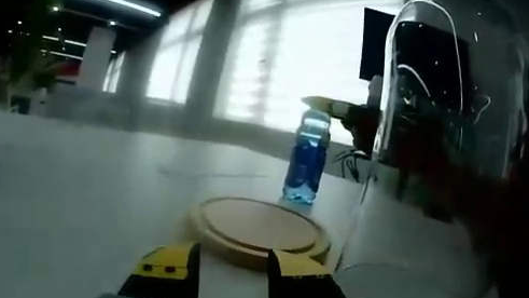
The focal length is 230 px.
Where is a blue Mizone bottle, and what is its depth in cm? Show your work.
Position in the image: (306, 159)
Opposite edges: (292, 152), (326, 161)
Size in the image = √((326 − 292)² + (161 − 152)²) = 35 px
Actual size ≈ 7.1 cm
Depth = focal length × actual size ÷ size in the image = 230 × 7.1 ÷ 35 = 46.7 cm
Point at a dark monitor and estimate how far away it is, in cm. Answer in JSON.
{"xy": [378, 45], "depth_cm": 81.8}
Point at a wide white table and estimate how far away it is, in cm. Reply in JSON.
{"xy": [55, 213], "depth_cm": 16.9}
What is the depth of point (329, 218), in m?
0.366
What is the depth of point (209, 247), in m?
0.202
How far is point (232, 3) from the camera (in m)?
2.476
